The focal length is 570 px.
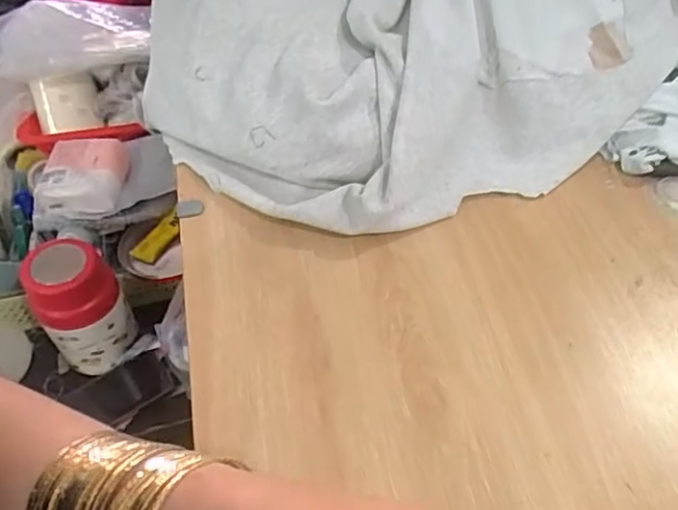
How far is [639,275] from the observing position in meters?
0.495

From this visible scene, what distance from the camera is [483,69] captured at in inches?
22.63

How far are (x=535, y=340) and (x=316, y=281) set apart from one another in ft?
0.625

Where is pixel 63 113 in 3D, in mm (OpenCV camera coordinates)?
(-441, -229, 984)

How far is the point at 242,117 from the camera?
573mm

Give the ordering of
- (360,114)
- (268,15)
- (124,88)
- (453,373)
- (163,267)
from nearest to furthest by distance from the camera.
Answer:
1. (453,373)
2. (360,114)
3. (268,15)
4. (163,267)
5. (124,88)

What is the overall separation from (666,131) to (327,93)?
0.361m

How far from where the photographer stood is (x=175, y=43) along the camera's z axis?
646 millimetres

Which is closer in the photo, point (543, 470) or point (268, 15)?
point (543, 470)

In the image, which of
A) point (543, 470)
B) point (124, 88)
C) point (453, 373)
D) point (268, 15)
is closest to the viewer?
point (543, 470)

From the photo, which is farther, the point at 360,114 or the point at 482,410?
the point at 360,114

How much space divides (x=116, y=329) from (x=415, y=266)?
471 millimetres

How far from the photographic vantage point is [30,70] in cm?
92.1

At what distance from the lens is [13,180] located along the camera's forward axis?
91.4 cm

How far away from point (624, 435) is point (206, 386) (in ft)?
1.029

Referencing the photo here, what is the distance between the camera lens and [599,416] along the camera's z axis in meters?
0.409

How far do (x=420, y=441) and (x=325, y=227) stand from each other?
20.7cm

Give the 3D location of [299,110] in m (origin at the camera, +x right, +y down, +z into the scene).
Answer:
(-0.034, -0.132, 0.531)

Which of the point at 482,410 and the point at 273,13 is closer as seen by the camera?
the point at 482,410

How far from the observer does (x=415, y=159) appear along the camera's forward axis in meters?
0.520

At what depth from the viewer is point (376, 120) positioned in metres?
0.536

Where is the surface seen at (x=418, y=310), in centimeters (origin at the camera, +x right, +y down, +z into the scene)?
(6.7, 4.7, 47.7)

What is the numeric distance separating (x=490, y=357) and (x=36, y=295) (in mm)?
544
